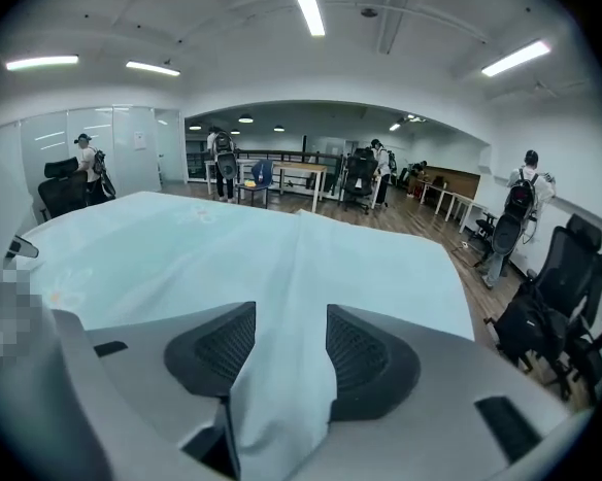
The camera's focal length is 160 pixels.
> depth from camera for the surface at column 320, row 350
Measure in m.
About 0.122 meters from the camera.
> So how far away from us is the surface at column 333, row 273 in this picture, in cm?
Its depth is about 21.2 centimeters.
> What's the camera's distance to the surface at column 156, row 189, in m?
It's roughly 3.146 meters from the lens.
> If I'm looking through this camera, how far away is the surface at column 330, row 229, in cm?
Looks like 33.0 centimeters.
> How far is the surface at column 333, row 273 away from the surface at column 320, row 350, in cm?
About 10.7 centimeters apart.
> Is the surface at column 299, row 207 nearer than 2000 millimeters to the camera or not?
No.
